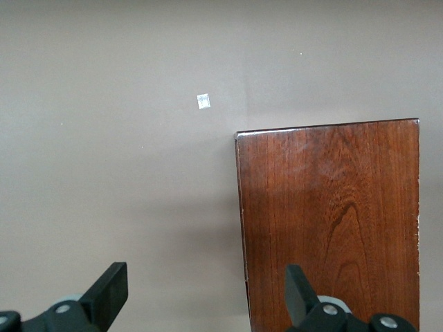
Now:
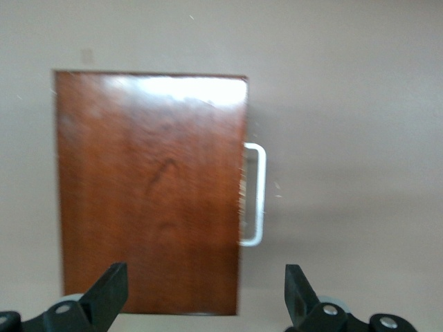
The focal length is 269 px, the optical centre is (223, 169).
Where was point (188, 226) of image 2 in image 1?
[369, 262]
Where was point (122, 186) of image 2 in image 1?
[306, 232]
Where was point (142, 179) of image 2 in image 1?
[325, 223]
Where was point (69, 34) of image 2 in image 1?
[185, 82]
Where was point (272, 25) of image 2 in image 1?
[378, 51]
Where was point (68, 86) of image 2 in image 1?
[252, 145]
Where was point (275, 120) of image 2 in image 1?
hidden
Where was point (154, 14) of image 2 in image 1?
[264, 54]
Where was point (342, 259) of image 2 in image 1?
out of view
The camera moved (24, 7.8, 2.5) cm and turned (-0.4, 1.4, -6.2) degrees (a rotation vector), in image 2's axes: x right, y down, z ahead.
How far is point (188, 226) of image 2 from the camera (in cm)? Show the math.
In image 1: (369, 262)
Lens distortion: small
With the camera's turn undone = (369, 262) rotated by (0.4, -1.4, 6.2) degrees = (350, 273)
Parallax in x = 350 - 188 = 162 px
Pixels from centre = 350 - 223 = 127 px
Depth = (focal length × move right - pixels from centre × move ahead) / parallax = (269 × 24 - 127 × 2.5) / 162 = (6456 - 317.5) / 162 = 6138.5 / 162 = 37.9 cm
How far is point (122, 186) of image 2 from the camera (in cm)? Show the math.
In image 1: (306, 232)
Lens distortion: small
With the camera's turn undone = (306, 232) rotated by (0.4, -1.4, 6.2) degrees = (292, 238)
Parallax in x = 292 - 122 = 170 px
Pixels from centre = 292 - 223 = 69 px
Depth = (focal length × move right - pixels from centre × move ahead) / parallax = (269 × 24 - 69 × 2.5) / 170 = (6456 - 172.5) / 170 = 6283.5 / 170 = 37.0 cm
